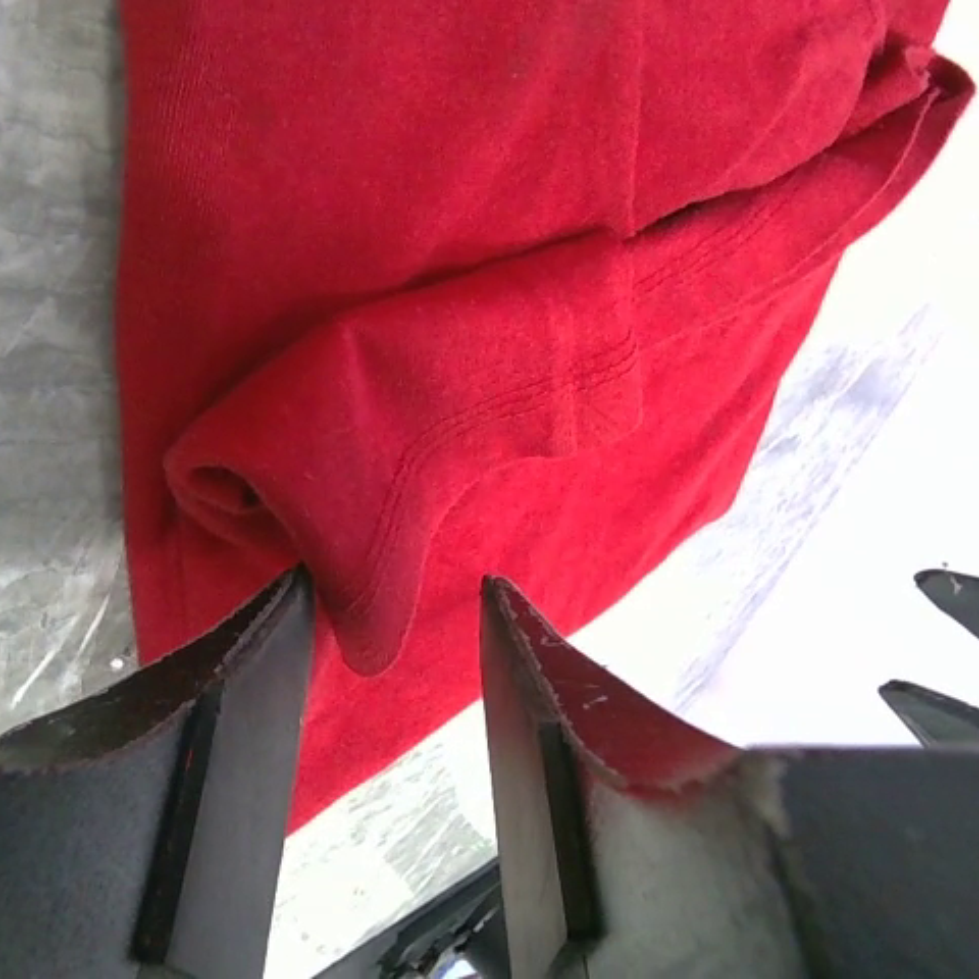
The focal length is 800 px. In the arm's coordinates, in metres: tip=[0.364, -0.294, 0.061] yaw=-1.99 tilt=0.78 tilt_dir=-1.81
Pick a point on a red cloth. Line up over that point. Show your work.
Red cloth: pixel (419, 366)
Spot straight below the gripper: (385, 580)
Offset right in the image ≈ 0.028 m
Offset up in the image ≈ 0.027 m
Image right, in the arm's axes = (cos(yaw), sin(yaw)) = (cos(-1.99), sin(-1.99)) = (-0.407, -0.913)
Image up, in the arm's axes = (-sin(yaw), cos(yaw)) = (0.913, -0.407)
Move = offset right × image right + offset up × image up = 0.028 × (-0.407, -0.913) + 0.027 × (0.913, -0.407) = (0.013, -0.037) m
Target = tip + move = (0.364, -0.294) + (0.013, -0.037) = (0.377, -0.331) m
Distance to move = √(0.013² + (-0.037)²) = 0.039 m
Already lined up (within 0.02 m)? 0.039 ≥ 0.02, so no
